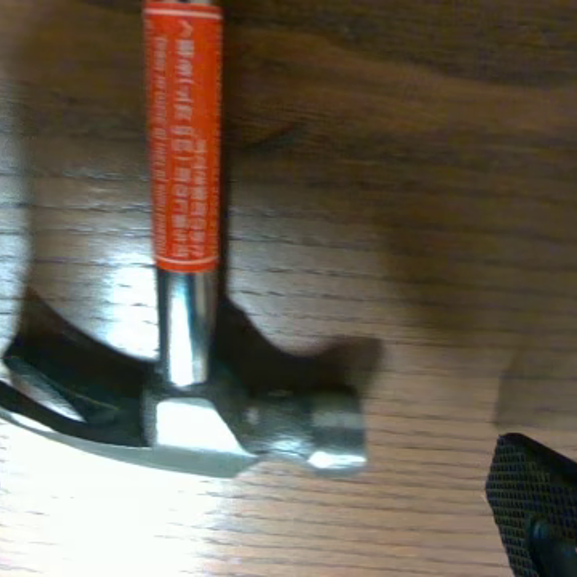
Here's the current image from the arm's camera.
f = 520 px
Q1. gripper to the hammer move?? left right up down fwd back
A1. 0.8 cm left, 1.5 cm up and 0.1 cm back

